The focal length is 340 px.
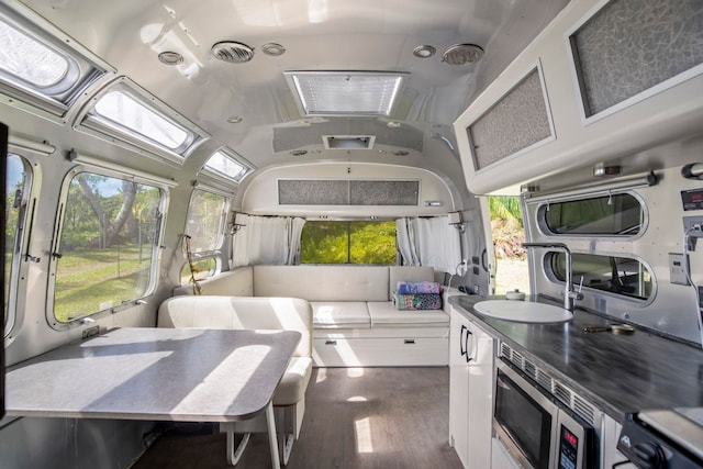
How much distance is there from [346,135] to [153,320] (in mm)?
2026

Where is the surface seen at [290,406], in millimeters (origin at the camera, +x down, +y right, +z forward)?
(1078, -381, 2115)

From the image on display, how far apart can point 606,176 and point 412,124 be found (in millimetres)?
1278

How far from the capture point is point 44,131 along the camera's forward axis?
56.4 inches

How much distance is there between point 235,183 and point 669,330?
3559 millimetres

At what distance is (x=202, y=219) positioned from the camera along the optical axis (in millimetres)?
3252

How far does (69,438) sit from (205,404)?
104 cm

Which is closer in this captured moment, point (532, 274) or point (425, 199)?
point (532, 274)

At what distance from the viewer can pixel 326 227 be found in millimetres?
4609

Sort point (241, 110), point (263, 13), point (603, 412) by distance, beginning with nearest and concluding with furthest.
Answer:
point (603, 412) < point (263, 13) < point (241, 110)

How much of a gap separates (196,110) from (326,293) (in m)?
2.65

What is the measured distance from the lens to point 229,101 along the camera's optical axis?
6.46ft

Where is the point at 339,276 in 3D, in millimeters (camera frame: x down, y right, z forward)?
(510, -141, 4137)

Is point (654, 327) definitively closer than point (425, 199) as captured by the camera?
Yes

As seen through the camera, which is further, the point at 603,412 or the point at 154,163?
the point at 154,163

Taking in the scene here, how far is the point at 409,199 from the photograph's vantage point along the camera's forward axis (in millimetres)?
4082

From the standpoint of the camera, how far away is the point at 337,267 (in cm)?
418

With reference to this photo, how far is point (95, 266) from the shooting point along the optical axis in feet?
6.27

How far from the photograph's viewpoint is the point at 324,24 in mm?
1300

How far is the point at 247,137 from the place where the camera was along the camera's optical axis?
268 centimetres

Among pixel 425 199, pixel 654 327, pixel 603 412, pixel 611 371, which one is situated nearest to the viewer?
pixel 603 412

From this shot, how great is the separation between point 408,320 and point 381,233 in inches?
61.4

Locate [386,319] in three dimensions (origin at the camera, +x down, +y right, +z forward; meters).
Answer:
(0.83, 0.34, 3.33)
